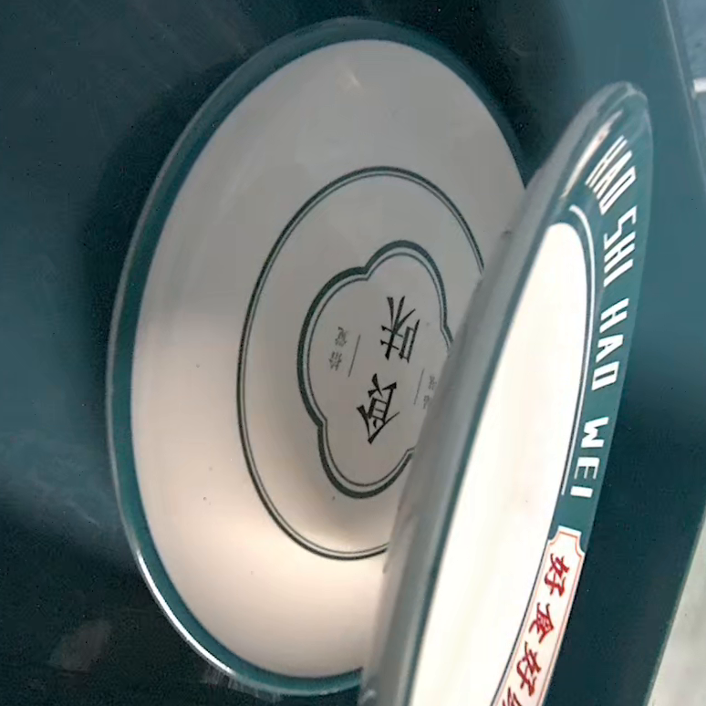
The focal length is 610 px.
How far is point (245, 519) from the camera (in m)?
0.16
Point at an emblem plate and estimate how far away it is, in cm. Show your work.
Location: (264, 355)
Edge pixels: (184, 638), (390, 27)
Span in the image = sqrt((390 - 184)^2 + (638 - 27)^2) = 645 px
Real span: about 15.3 cm
Depth = focal length * real span / span in the image = 610 * 15.3 / 645 = 14.5 cm
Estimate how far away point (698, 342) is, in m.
0.27
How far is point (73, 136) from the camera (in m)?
0.13
